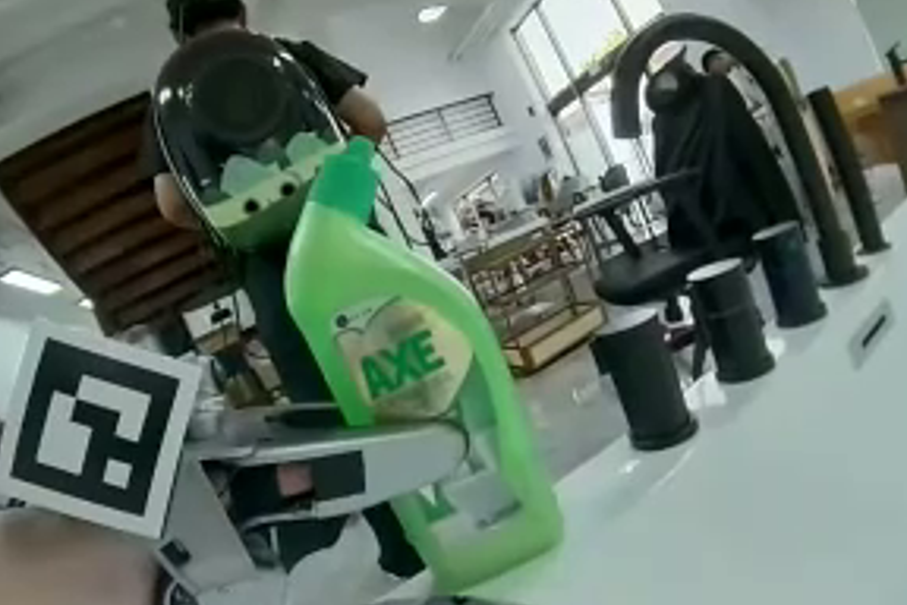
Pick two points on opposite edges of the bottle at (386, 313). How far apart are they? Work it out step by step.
Physical span ≈ 22.5 cm
Endpoints: (316, 177), (516, 563)
Span in pixels = √((516 − 316)² + (563 − 177)²) = 435 px
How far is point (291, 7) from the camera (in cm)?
255.8
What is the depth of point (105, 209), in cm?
314.7
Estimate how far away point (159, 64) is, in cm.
231.4
